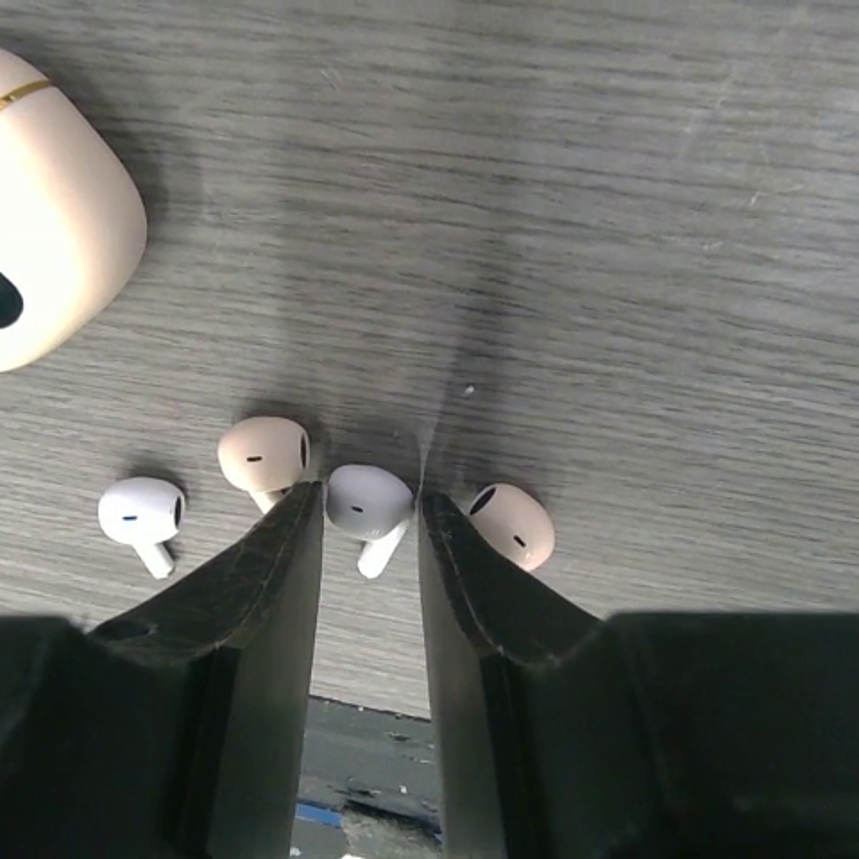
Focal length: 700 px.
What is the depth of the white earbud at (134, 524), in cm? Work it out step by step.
Real size ≈ 1.7 cm
Endpoints: (98, 518), (176, 531)
Apparent size = √((176 − 98)² + (531 − 518)²) = 79 px
Distance from the camera = focal length × real size ÷ apparent size = 700 × 1.7 ÷ 79 = 15.1 cm
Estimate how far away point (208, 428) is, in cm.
14.9
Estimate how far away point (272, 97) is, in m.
0.110
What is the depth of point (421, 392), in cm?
13.5
